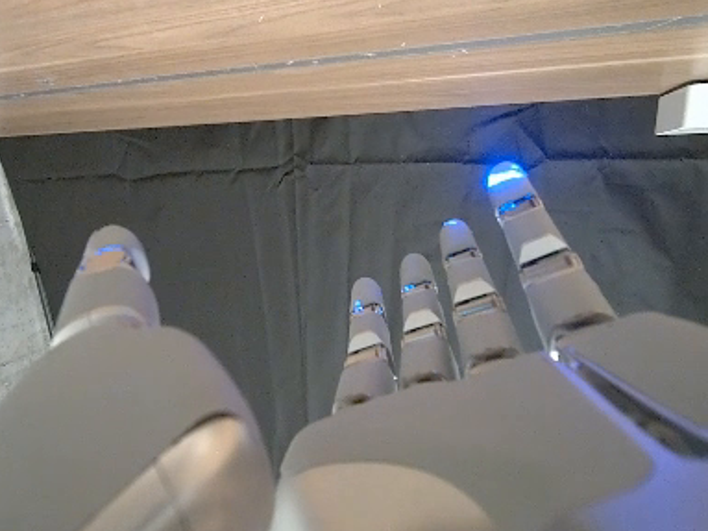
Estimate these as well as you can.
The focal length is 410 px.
Relative to the camera, is the spot at pixel (180, 287) farther off than the spot at pixel (501, 117)?

yes

Which sits closer to the camera, the spot at pixel (280, 359) or the spot at pixel (350, 213), in this frame?

the spot at pixel (350, 213)

How much distance separates the camera from the spot at pixel (439, 148)? Use millimeters. Roughly is fine.

719 mm

What is the Euclidean distance between the spot at pixel (280, 359) and the spot at pixel (350, 213)? Use millimeters. Roughly is fine.

347 mm

Tell me the distance from the viewpoint to the spot at pixel (4, 319). Use millimeters. Roughly is fine.

968 mm

